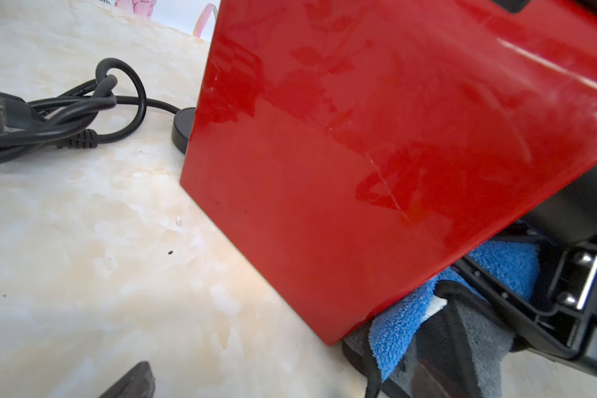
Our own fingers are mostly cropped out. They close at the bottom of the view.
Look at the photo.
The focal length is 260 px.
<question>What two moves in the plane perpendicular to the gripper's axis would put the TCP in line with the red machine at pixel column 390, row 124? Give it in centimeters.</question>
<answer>Right: 4.7 cm / up: 7.4 cm.</answer>
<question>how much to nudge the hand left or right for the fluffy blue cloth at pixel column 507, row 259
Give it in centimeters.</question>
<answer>Right: 12.2 cm.</answer>
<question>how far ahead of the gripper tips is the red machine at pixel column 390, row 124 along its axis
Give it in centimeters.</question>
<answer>Around 5.9 cm.</answer>
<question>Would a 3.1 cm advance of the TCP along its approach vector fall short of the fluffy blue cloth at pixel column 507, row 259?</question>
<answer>Yep.</answer>
